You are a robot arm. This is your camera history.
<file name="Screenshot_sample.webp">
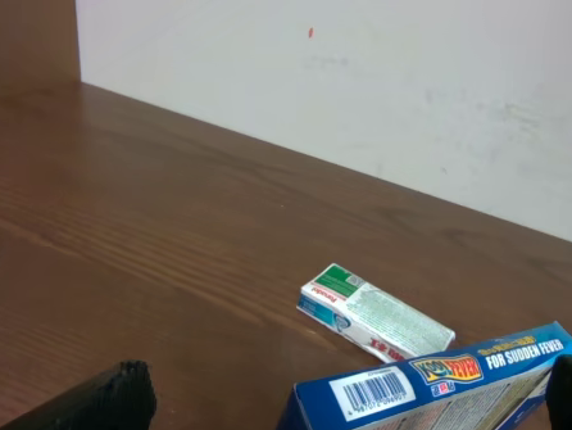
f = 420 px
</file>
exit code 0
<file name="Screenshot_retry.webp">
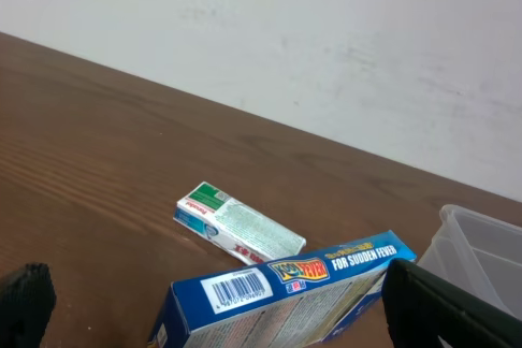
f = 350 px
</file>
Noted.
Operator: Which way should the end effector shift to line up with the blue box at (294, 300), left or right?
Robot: To line up with the blue box at (294, 300), the gripper must shift right.
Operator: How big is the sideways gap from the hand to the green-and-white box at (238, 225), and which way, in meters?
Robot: Seen from the wrist camera, the green-and-white box at (238, 225) is offset from the fingertips by 0.027 metres to the right.
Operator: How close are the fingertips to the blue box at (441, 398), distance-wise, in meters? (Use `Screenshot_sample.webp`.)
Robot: The blue box at (441, 398) is located 0.103 metres from the end effector's fingertips.
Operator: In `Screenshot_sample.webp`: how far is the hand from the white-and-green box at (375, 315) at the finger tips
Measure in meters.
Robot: Straight-line range from the fingertips to the white-and-green box at (375, 315): 0.235 metres.
